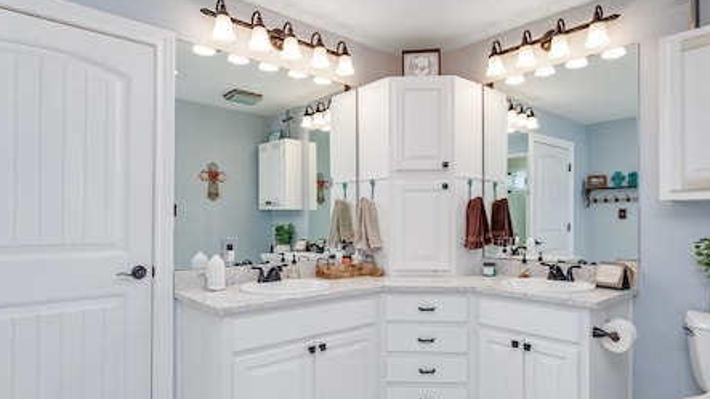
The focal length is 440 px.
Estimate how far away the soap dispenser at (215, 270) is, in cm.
223.6
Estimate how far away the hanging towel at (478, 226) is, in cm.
277.9
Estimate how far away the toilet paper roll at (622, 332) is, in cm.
203.1
